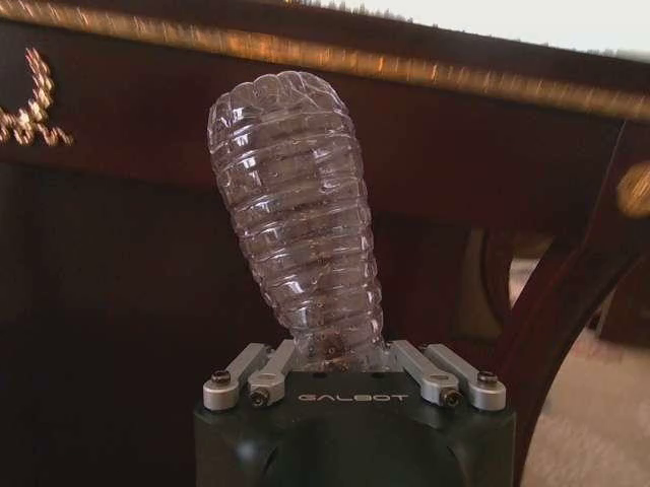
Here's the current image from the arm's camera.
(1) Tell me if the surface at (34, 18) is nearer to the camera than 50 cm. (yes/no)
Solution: Yes.
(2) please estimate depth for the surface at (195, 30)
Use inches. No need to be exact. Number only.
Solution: 12
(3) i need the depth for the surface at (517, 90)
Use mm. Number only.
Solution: 314
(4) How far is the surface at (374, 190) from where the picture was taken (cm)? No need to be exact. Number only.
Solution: 35
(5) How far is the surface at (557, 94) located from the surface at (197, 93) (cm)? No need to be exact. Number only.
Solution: 29
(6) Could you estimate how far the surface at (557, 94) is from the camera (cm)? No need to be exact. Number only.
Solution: 31
